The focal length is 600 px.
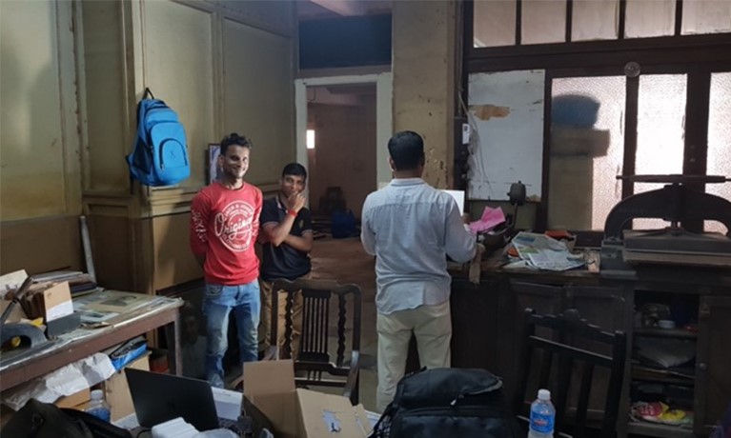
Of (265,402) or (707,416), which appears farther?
(707,416)

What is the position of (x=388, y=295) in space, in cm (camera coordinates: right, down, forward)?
(9, 32, 246)

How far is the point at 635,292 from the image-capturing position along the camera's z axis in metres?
2.74

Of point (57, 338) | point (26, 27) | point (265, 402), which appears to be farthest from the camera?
point (26, 27)

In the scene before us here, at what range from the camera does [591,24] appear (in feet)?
11.9

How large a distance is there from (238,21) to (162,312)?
2.02 meters

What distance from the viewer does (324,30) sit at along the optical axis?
4.70m

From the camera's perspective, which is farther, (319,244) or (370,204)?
(319,244)

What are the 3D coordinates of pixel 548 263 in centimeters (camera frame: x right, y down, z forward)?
(84, 20, 276)

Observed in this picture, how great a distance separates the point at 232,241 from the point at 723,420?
2.16m

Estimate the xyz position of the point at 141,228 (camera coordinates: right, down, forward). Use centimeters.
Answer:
(-118, 5, 317)

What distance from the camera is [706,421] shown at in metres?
2.54

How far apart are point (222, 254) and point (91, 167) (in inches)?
37.9

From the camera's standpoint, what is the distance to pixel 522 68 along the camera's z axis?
3779 mm

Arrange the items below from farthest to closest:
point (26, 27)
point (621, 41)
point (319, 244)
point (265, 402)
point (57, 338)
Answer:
1. point (319, 244)
2. point (621, 41)
3. point (26, 27)
4. point (57, 338)
5. point (265, 402)

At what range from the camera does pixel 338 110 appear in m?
10.9

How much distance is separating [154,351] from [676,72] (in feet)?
10.9

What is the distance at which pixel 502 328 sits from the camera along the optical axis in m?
2.76

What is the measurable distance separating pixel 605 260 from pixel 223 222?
1780mm

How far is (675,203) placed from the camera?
2.62 metres

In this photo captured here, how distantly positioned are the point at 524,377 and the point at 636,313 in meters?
1.04

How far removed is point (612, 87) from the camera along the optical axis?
363cm
